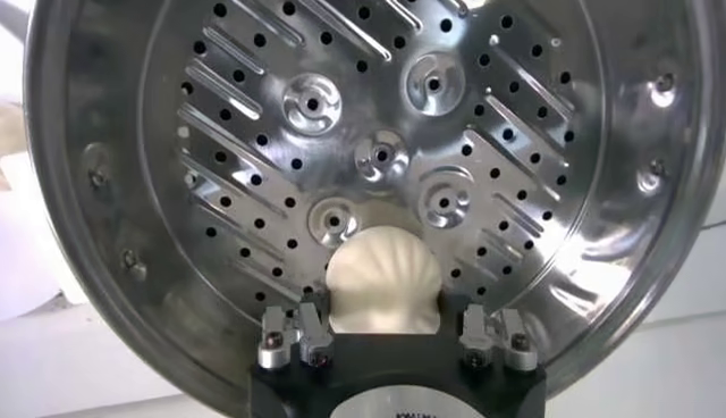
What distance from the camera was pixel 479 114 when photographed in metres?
0.224

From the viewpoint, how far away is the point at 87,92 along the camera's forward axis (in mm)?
162

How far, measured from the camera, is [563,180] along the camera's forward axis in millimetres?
238

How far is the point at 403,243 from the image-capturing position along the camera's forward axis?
0.228 metres

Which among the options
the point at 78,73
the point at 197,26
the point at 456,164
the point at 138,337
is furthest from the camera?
the point at 456,164

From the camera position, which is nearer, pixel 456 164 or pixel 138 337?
pixel 138 337

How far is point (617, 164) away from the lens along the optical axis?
21.8 cm

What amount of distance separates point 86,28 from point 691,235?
279mm

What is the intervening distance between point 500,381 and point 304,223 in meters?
0.147

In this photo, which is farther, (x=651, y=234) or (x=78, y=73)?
(x=651, y=234)

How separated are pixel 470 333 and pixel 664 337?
1.414ft

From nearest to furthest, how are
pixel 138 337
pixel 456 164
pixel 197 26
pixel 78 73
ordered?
1. pixel 78 73
2. pixel 138 337
3. pixel 197 26
4. pixel 456 164

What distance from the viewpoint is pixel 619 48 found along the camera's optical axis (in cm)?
19.9

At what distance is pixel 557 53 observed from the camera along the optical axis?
213mm

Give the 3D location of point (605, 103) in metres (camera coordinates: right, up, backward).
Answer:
(0.141, 0.063, -0.219)

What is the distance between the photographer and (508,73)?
21.6 centimetres

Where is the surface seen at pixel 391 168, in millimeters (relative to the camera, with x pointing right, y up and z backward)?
(15, 26, -230)

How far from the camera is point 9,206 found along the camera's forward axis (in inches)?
13.99

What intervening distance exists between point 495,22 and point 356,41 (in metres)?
0.078

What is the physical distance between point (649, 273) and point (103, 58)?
0.275 meters

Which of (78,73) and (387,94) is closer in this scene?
(78,73)

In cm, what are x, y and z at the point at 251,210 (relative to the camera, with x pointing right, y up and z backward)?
(-7.3, 0.0, -23.5)

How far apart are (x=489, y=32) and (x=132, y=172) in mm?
213
